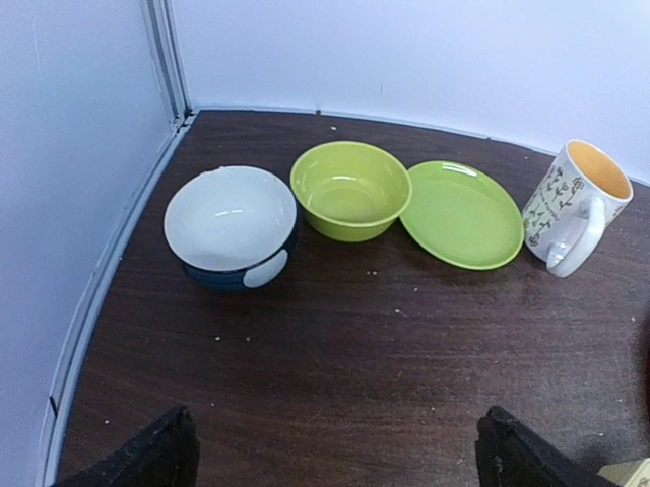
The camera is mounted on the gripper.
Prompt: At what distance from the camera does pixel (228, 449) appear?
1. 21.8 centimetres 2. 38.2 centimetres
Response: 1

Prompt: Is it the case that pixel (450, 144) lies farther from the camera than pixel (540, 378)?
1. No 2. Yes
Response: 2

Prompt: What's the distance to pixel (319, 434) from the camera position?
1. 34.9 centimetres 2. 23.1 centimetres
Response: 2

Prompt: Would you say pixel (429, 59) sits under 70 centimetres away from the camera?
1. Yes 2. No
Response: 1

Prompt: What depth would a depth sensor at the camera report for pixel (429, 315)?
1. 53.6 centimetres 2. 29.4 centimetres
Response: 2

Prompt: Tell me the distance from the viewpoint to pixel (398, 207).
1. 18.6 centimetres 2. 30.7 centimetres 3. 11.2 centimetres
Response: 2

